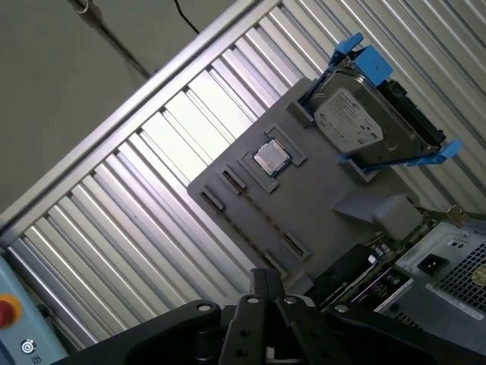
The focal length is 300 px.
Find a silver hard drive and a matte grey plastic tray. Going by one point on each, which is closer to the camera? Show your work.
Silver hard drive: at (357, 125), depth ≈ 28.0 cm
Matte grey plastic tray: at (319, 190), depth ≈ 37.1 cm
Compare the depths: 28.0 < 37.1
Closer to the camera: silver hard drive
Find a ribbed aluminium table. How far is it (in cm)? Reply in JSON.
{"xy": [114, 198], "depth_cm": 37.8}
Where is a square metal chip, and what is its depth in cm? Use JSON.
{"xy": [270, 157], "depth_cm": 35.8}
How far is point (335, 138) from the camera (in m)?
0.346
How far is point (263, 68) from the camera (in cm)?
37.5
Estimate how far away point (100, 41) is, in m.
1.121
